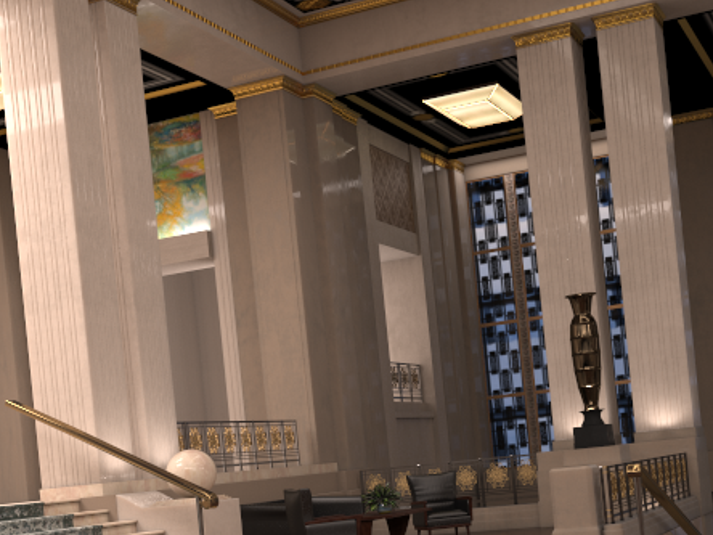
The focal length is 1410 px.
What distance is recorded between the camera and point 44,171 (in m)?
14.2

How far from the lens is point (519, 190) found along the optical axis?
26.8 meters

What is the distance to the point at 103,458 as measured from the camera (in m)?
13.8

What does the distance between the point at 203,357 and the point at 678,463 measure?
13.5m

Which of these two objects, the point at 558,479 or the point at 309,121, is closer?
the point at 558,479

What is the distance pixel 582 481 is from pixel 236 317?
8.26 m

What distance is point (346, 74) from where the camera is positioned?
2008 cm

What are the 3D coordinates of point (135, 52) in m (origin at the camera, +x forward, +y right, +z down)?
(15.85, -2.43, -2.34)

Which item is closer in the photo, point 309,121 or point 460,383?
point 309,121

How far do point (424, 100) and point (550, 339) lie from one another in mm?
5239

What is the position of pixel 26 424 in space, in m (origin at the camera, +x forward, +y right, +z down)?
(20.89, -4.95, 2.32)

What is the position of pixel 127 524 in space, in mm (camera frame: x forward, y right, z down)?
(13306, -2180, 2444)

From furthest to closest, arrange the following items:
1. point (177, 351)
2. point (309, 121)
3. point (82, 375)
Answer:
point (177, 351) > point (309, 121) > point (82, 375)

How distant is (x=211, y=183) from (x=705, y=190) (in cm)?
891

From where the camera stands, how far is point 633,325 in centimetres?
1848

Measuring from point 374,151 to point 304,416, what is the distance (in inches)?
223

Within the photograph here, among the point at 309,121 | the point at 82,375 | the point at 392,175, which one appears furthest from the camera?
the point at 392,175

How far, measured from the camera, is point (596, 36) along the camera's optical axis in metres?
19.9

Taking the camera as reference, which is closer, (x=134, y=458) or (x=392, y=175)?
(x=134, y=458)

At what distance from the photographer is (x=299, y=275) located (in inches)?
763

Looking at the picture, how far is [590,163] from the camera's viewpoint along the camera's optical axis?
762 inches

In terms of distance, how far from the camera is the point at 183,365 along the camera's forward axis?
28040 mm

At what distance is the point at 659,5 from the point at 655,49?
57cm
